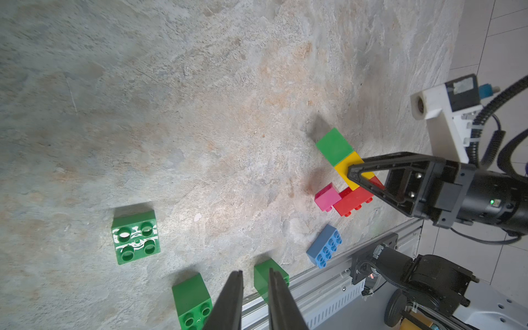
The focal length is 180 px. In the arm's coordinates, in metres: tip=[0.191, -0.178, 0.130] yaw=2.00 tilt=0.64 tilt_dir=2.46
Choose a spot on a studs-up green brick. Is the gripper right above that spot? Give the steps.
Studs-up green brick: at (134, 229)
Where the gripper would land: (193, 205)
Error right in the picture ≈ -0.052 m
Error up in the picture ≈ -0.005 m
Picture right, in the arm's axes = (cos(yaw), sin(yaw)) = (cos(2.00), sin(2.00)) = (-0.416, 0.909)
Picture up, in the arm's axes = (-sin(yaw), cos(yaw)) = (-0.909, -0.416)
Move = error right × picture right + error up × picture up = -0.052 × (-0.416, 0.909) + (-0.005) × (-0.909, -0.416) = (0.026, -0.045) m
Goal = tip + move = (0.191, -0.178) + (0.026, -0.045) = (0.217, -0.223) m
Length of the move = √(0.026² + (-0.045)²) = 0.052 m
Lined up (within 0.02 m)? 0.052 ≥ 0.02, so no
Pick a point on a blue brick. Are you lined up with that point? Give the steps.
Blue brick: at (319, 252)
Where the gripper would land: (193, 205)
Error right in the picture ≈ 0.194 m
Error up in the picture ≈ -0.114 m
Picture right, in the arm's axes = (cos(yaw), sin(yaw)) = (cos(2.00), sin(2.00)) = (-0.416, 0.909)
Picture up, in the arm's axes = (-sin(yaw), cos(yaw)) = (-0.909, -0.416)
Move = error right × picture right + error up × picture up = 0.194 × (-0.416, 0.909) + (-0.114) × (-0.909, -0.416) = (0.023, 0.224) m
Goal = tip + move = (0.191, -0.178) + (0.023, 0.224) = (0.214, 0.046) m
Length of the move = √(0.023² + 0.224²) = 0.225 m
Lined up (within 0.02 m)? 0.225 ≥ 0.02, so no
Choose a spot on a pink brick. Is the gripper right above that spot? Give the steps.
Pink brick: at (327, 197)
Where the gripper would land: (193, 205)
Error right in the picture ≈ 0.176 m
Error up in the picture ≈ -0.016 m (measured parallel to the ground, though from here the point appears above the landing spot)
Picture right, in the arm's axes = (cos(yaw), sin(yaw)) = (cos(2.00), sin(2.00)) = (-0.416, 0.909)
Picture up, in the arm's axes = (-sin(yaw), cos(yaw)) = (-0.909, -0.416)
Move = error right × picture right + error up × picture up = 0.176 × (-0.416, 0.909) + (-0.016) × (-0.909, -0.416) = (-0.059, 0.167) m
Goal = tip + move = (0.191, -0.178) + (-0.059, 0.167) = (0.132, -0.011) m
Length of the move = √((-0.059)² + 0.167²) = 0.177 m
Lined up (within 0.02 m)? 0.177 ≥ 0.02, so no
